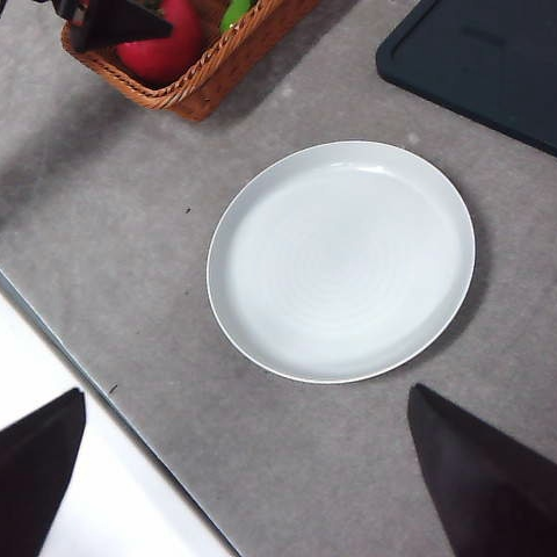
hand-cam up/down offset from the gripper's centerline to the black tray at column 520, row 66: Up 77 millimeters
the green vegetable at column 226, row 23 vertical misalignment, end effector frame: Up 113 millimeters
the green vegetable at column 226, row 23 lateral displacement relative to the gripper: Left 18 millimeters
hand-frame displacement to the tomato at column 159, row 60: Left 76 millimeters / up 82 millimeters / forward 389 millimeters
